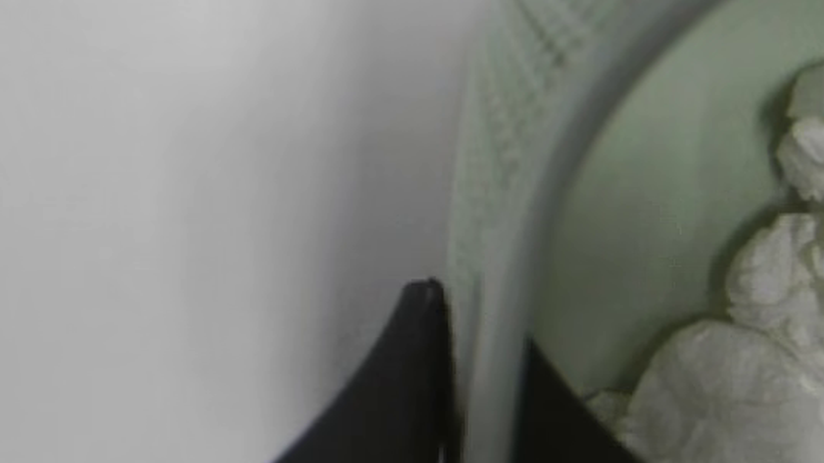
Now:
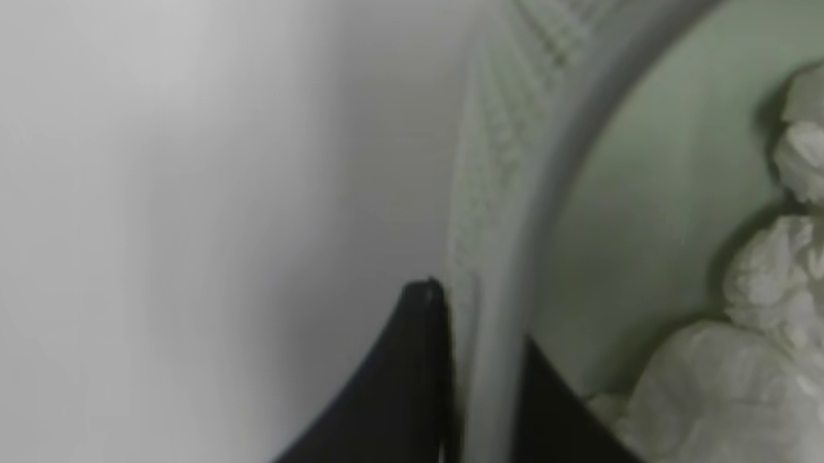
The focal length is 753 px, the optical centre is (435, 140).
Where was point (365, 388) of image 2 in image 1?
on the gripper
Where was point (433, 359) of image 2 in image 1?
on the gripper
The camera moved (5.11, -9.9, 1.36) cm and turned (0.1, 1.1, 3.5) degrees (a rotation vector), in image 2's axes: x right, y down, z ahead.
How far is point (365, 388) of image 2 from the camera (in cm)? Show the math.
In image 1: it moves with the camera, so can't triangulate
Depth ≈ 8.5 cm
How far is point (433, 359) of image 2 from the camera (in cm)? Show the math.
In image 1: it moves with the camera, so can't triangulate
Depth ≈ 9.4 cm
